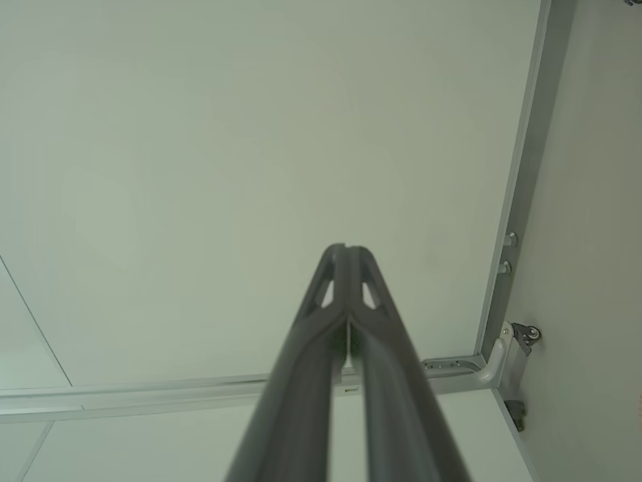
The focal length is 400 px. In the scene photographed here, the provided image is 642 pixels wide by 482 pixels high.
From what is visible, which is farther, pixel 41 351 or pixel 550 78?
pixel 41 351

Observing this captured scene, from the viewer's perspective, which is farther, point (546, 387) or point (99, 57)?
point (546, 387)

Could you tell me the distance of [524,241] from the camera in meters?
0.96

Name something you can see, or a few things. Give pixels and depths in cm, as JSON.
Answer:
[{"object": "caster", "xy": [527, 331], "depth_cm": 91.7}]

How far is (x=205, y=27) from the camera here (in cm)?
68.7

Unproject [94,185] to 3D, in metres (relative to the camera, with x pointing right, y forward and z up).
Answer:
(-0.470, 0.827, 0.114)

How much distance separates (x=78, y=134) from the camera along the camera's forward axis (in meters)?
0.77

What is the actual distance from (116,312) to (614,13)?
1.20m

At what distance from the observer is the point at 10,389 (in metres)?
1.13

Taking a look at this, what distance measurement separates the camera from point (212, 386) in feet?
3.61

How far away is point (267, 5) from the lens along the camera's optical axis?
673mm

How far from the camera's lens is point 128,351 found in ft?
3.53

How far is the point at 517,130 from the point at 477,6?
261 millimetres

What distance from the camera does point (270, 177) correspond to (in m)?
0.84

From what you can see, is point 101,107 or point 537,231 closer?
point 101,107

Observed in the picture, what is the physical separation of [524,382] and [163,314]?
3.080ft

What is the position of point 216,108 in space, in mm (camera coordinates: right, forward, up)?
(-201, 759, 255)

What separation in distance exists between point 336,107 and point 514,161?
0.41 metres
